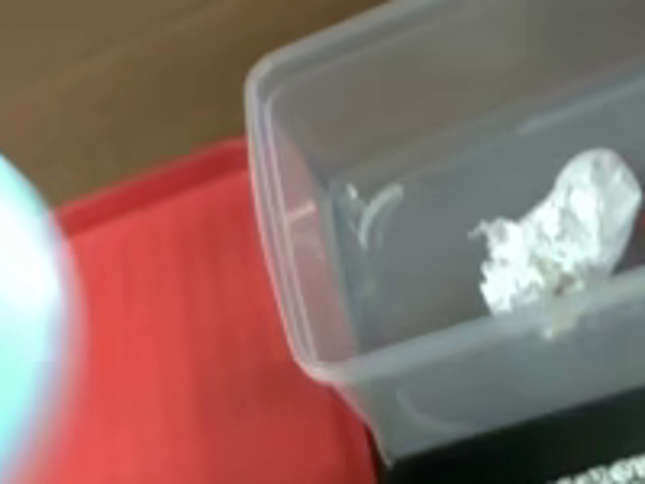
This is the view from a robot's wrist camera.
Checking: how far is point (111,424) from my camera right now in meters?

approx. 0.532 m

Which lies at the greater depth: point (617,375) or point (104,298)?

point (104,298)

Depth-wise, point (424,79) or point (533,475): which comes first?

point (533,475)

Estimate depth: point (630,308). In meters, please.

approx. 0.378 m

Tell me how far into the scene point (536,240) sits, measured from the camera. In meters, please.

approx. 0.464 m

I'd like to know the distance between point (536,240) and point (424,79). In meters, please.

approx. 0.108 m

